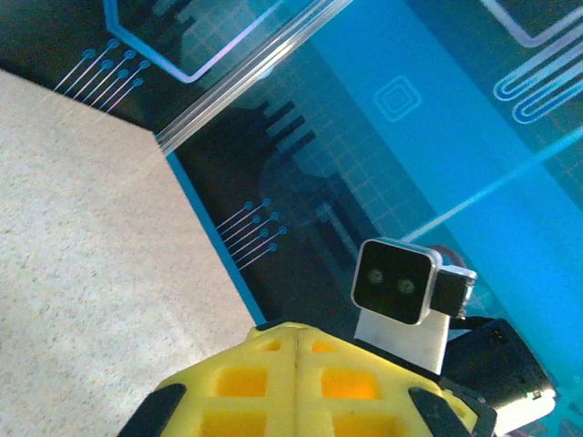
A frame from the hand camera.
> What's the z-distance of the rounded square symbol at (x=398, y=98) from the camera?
The rounded square symbol at (x=398, y=98) sits about 0.711 m away.
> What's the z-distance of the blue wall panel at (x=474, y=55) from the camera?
The blue wall panel at (x=474, y=55) sits about 0.667 m away.
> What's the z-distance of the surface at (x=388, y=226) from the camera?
The surface at (x=388, y=226) sits about 0.702 m away.
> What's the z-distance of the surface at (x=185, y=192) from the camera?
The surface at (x=185, y=192) sits about 0.823 m away.
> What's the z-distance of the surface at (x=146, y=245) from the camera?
The surface at (x=146, y=245) sits about 0.560 m away.
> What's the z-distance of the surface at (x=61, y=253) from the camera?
The surface at (x=61, y=253) sits about 0.417 m away.
